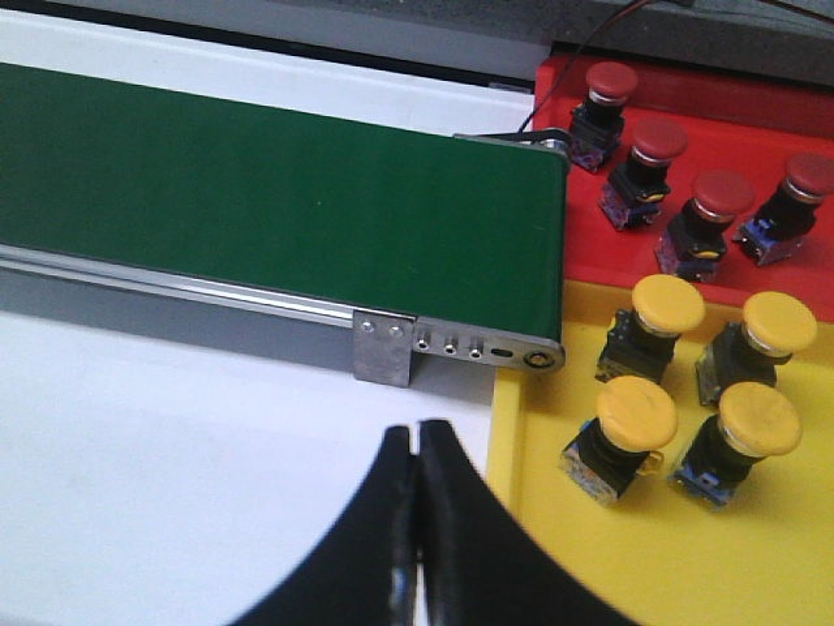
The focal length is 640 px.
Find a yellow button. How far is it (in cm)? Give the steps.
Location: (635, 411)
Edge pixels: (599, 417), (675, 409)
Size in pixels = √((675 − 599)² + (417 − 409)²) = 76 px
Real size ≈ 3.8 cm
Depth = focal length × real size ÷ size in pixels = 640 × 3.8 ÷ 76 = 32.0 cm
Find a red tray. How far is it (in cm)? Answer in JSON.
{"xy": [746, 124], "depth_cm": 56.7}
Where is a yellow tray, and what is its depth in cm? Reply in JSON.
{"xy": [673, 561], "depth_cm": 33.6}
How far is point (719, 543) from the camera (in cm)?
34.3
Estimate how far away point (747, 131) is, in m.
0.56
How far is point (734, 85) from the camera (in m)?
0.54
